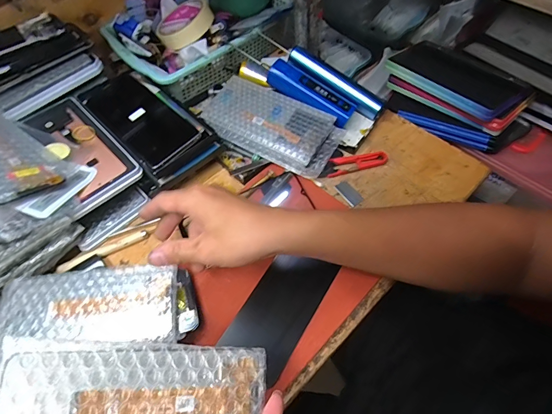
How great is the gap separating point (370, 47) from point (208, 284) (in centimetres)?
59.9

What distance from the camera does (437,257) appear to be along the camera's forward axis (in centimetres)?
33.1

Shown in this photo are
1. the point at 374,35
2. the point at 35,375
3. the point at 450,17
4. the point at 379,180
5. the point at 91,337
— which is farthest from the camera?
the point at 374,35

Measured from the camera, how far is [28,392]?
21.1cm

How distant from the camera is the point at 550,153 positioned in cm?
49.5

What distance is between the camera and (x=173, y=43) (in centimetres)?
55.6

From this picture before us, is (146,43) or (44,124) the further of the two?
(146,43)

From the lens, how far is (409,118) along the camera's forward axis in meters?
0.51

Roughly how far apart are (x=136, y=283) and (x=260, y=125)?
0.25 meters

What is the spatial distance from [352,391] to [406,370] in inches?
4.01

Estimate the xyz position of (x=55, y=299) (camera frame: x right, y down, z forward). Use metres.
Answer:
(-0.220, 0.093, 0.362)

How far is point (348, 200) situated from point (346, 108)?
12.8 centimetres

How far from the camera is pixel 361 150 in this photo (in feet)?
1.61

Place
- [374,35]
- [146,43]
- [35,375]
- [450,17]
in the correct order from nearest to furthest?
[35,375]
[146,43]
[450,17]
[374,35]

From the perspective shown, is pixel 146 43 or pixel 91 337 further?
pixel 146 43

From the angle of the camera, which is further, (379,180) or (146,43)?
(146,43)

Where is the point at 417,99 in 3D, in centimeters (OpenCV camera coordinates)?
(20.7, -15.8, 52.7)

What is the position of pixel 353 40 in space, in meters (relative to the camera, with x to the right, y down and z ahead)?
(0.163, -0.353, 0.763)

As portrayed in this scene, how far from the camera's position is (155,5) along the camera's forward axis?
1.860 feet

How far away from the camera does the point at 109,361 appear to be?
234mm

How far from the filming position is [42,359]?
0.723 ft

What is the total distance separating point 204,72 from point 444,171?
36.5 cm

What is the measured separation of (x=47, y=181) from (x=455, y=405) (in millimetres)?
499
